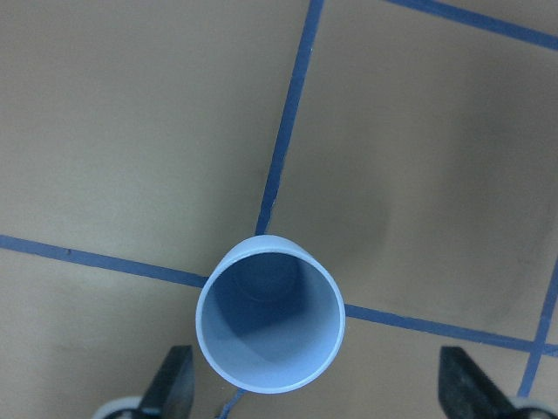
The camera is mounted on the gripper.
Q: Depth to the point at (380, 101), please. Report lengths in centimeters.
A: 32.5
Q: How far from the camera would you say the point at (286, 222) is, in centimeters?
A: 33.3
Q: Quick one: depth of the point at (164, 288), in centimeters?
A: 33.4
